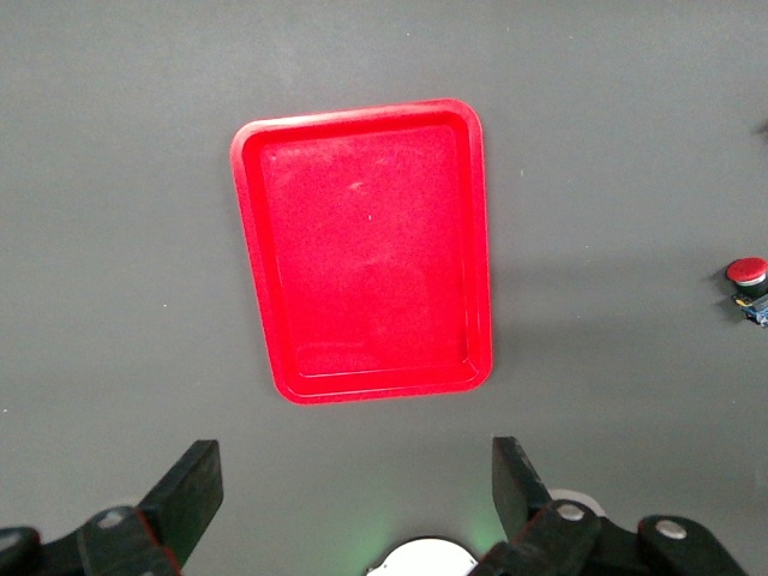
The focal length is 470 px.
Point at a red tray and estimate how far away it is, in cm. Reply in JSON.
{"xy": [364, 201], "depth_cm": 52.8}
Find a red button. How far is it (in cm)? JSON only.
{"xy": [748, 269], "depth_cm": 52.4}
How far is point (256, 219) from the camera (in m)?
0.514
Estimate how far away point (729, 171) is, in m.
0.513
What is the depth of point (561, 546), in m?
0.093
